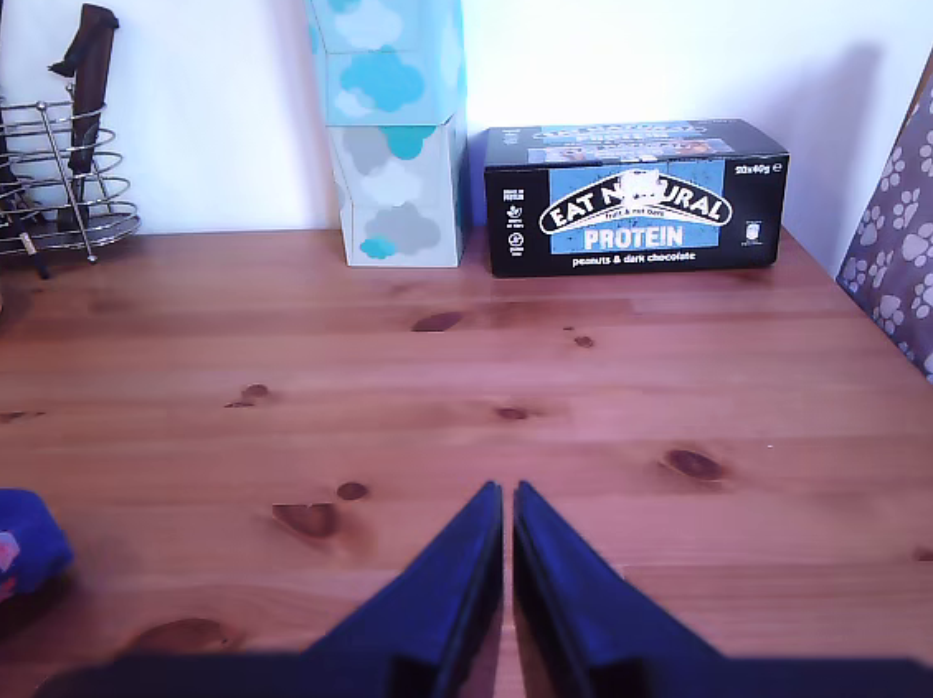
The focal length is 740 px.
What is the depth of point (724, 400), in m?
0.439
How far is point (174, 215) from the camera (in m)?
0.746
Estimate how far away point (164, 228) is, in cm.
75.3
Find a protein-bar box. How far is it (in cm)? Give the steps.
Pixel: (646, 195)
Opposite edges: (487, 203), (782, 191)
Apparent size = √((782 - 487)² + (203 - 191)²) = 295 px
True size ≈ 22.8 cm
Distance = focal length · true size / apparent size = 740 · 22.8 / 295 = 57.2 cm
